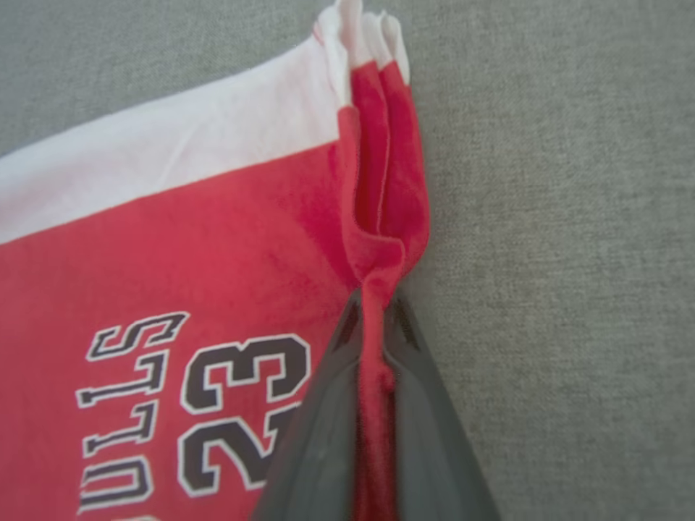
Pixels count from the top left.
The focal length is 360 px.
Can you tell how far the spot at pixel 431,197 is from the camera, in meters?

approximately 0.100 meters

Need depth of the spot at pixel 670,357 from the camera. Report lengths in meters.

approximately 0.073 meters

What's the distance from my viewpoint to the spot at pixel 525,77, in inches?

approximately 3.8 inches

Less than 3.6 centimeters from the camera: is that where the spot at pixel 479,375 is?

no

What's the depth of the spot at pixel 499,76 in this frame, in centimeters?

approximately 9.9 centimeters

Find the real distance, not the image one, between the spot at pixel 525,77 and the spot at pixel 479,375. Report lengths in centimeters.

approximately 8.3 centimeters

